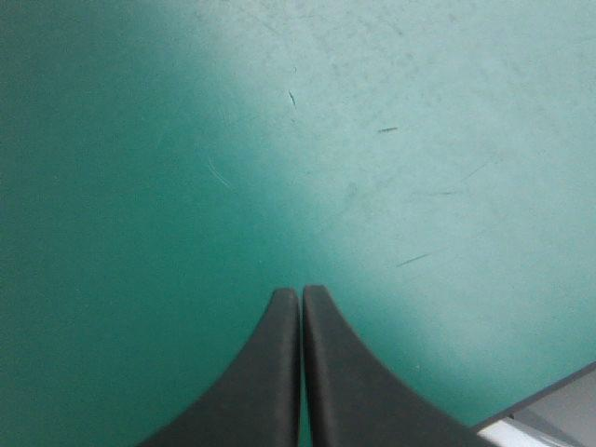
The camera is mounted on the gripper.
So is the surface at (200, 332) further from the camera than 0.1 m, would you say? -> Yep.
Please determine how far apart the surface at (391, 175) and the surface at (411, 296) are. Use meters. -> 0.054
Does the surface at (97, 344) sit beyond the 0.3 m mark from the camera? -> Nope.
How far away does the surface at (47, 153) sit from the point where this was shot (meters)? -> 0.240
Estimate the camera's range to the surface at (226, 150). Use meters. -> 0.223
please estimate depth for the surface at (363, 202)
Use meters. -> 0.206
From the surface at (97, 344), how far is the surface at (226, 150) (meters)? -> 0.107
